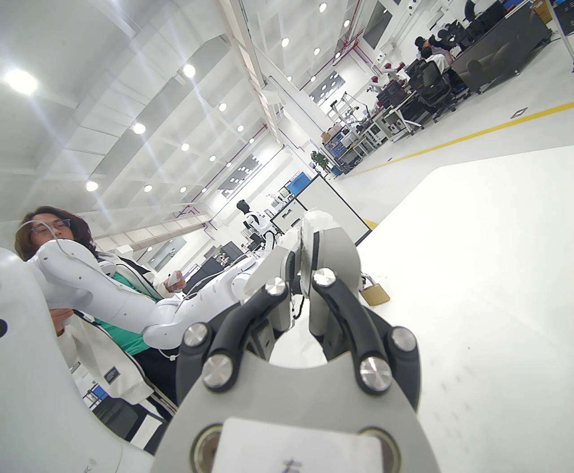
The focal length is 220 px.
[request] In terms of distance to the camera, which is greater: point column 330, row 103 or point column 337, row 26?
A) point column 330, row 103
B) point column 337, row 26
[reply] A
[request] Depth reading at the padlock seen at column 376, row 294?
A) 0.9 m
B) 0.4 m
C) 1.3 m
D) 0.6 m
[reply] B
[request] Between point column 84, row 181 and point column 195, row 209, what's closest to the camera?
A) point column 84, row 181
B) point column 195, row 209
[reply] A
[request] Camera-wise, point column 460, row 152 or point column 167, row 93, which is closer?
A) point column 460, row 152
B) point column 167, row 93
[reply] A
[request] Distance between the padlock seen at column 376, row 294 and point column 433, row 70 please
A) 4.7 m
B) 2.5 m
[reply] A
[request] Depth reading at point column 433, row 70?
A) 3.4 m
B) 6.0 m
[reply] A
